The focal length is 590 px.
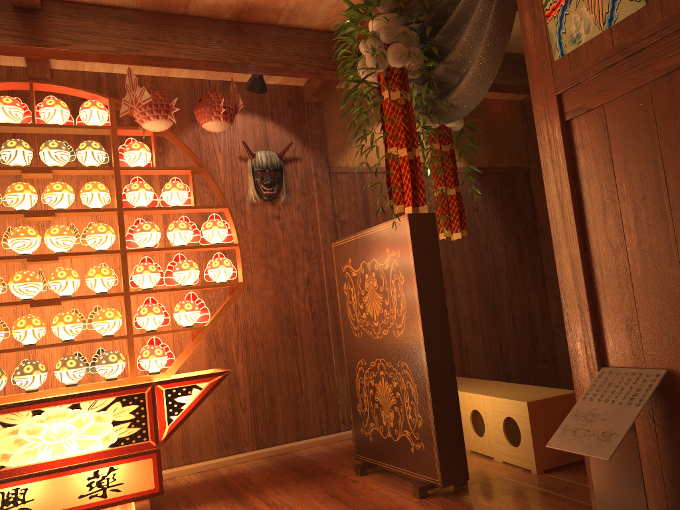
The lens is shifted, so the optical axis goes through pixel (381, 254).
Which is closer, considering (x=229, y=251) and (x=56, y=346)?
(x=56, y=346)

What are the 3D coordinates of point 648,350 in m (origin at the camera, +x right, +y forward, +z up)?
(0.82, 1.81, -0.29)

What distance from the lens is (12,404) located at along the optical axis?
2.63 meters

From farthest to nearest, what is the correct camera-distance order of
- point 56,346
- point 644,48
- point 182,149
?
point 182,149
point 56,346
point 644,48

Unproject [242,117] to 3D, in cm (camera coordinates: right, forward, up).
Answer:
(-96, 407, 95)

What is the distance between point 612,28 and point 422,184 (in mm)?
1193

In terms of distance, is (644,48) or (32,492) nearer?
(644,48)

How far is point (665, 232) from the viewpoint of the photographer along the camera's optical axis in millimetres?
1730

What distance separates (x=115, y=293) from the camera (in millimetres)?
2995

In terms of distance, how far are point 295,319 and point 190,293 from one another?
93 centimetres

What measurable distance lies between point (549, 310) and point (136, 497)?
3510 mm

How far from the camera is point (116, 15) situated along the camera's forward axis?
3.00 meters

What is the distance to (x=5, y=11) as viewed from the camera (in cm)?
278

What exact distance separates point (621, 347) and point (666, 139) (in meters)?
0.67

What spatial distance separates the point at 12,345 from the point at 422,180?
2475 millimetres

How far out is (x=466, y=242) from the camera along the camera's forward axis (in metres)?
4.76

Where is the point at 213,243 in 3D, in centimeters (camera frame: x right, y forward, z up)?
(-94, 328, 6)

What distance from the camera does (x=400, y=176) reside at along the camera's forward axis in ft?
9.53

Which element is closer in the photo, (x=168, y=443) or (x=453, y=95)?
(x=453, y=95)

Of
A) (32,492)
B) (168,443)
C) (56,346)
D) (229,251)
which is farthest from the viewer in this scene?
(229,251)

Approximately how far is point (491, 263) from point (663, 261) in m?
3.10

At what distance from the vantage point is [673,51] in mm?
1657

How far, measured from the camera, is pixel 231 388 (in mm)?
3789
